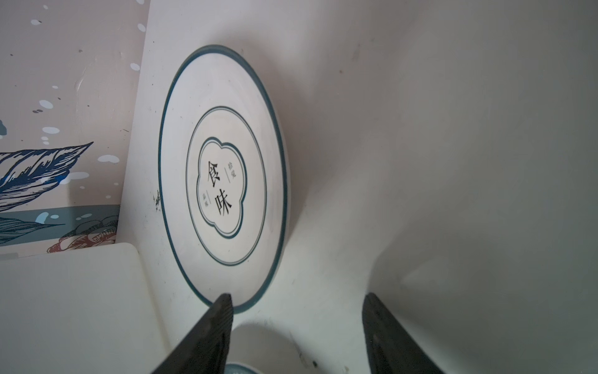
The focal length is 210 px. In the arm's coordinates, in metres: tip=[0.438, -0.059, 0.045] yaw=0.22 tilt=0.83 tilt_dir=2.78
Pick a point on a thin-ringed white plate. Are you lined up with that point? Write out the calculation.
Thin-ringed white plate: pixel (223, 166)
Spot straight below the gripper: (329, 281)
Offset right in the image ≈ -0.093 m
Offset up in the image ≈ 0.060 m
Image right, in the arm's axes = (cos(yaw), sin(yaw)) = (cos(0.22), sin(0.22)) = (0.976, 0.218)
Image up, in the arm's axes = (-sin(yaw), cos(yaw)) = (-0.218, 0.976)
Move = offset right × image right + offset up × image up = -0.093 × (0.976, 0.218) + 0.060 × (-0.218, 0.976) = (-0.104, 0.038) m
Goal = tip + move = (0.438, -0.059) + (-0.104, 0.038) = (0.334, -0.021) m
Length of the move = √((-0.104)² + 0.038²) = 0.111 m
Lined up (within 0.02 m)? 0.111 ≥ 0.02, so no
